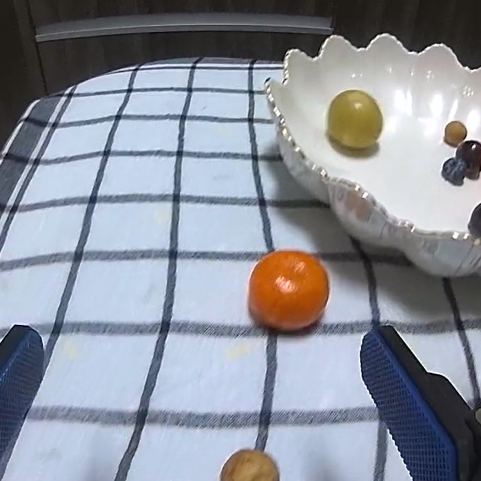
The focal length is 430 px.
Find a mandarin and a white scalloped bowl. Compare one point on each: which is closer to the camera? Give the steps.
Mandarin: pixel (289, 284), depth: about 21.5 cm
White scalloped bowl: pixel (393, 177), depth: about 31.4 cm
Compare the depths: 21.5 < 31.4
Closer: mandarin
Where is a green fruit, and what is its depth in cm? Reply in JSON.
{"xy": [355, 121], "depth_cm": 31.3}
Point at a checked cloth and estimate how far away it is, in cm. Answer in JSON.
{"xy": [128, 212], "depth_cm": 29.4}
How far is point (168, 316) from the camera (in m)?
0.23
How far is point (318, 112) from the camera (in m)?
0.35
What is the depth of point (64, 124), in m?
0.37
